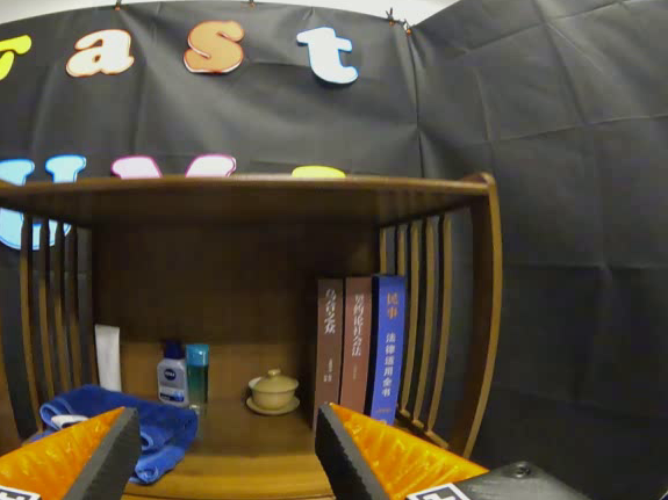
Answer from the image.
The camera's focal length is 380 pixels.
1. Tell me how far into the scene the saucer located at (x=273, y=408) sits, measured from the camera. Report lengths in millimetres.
about 549 mm
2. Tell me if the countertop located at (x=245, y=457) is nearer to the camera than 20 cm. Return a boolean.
false
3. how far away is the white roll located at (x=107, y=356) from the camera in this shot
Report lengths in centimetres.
about 51.0 cm
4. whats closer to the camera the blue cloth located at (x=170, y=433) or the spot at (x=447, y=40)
the blue cloth located at (x=170, y=433)
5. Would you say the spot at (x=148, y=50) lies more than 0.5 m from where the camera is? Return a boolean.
true
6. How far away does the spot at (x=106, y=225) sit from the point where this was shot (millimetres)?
about 524 mm
